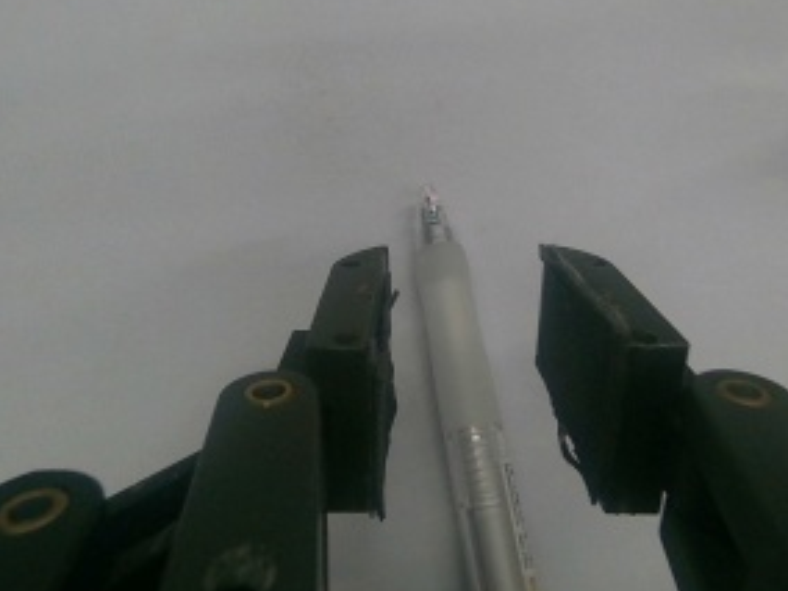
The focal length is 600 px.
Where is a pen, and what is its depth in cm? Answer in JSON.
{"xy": [500, 572], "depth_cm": 11.1}
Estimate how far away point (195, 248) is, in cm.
13.4
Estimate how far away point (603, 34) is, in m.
0.170
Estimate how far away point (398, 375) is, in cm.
12.7
